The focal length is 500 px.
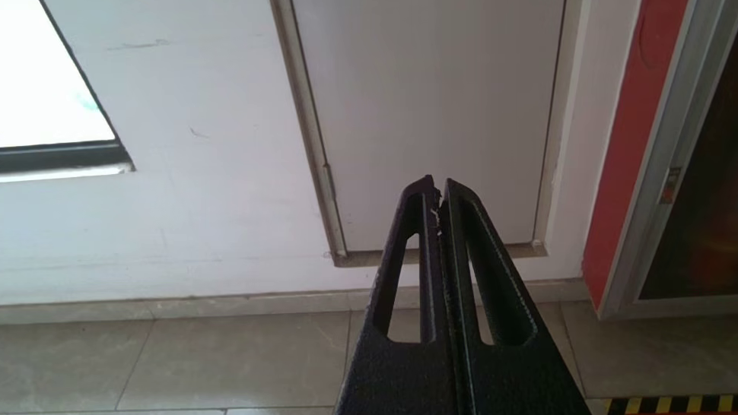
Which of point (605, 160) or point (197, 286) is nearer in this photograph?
point (605, 160)

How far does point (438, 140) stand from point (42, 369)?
1.339m

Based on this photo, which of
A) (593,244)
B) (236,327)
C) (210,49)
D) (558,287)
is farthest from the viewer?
(236,327)

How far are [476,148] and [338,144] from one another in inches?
12.21

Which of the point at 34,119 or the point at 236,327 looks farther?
the point at 236,327

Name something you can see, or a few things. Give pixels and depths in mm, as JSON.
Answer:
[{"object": "plain white panel", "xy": [431, 74], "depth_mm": 998}, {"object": "tiled floor", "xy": [135, 362], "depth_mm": 1436}]

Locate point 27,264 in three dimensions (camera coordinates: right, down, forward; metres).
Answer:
(-0.955, 0.159, 1.430)

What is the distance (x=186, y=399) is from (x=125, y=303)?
14.56 inches

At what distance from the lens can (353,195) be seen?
1.219 metres

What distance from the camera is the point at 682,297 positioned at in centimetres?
107.1

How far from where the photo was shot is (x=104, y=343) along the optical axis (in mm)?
1505

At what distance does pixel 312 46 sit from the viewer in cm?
97.8

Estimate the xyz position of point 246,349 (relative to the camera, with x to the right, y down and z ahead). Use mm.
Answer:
(-342, 398, 1404)

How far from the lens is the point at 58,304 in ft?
5.042

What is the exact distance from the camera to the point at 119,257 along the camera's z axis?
138.1 cm

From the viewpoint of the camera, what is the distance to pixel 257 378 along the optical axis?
133.1 cm

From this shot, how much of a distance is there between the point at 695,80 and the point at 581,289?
719mm

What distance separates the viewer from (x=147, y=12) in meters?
0.926
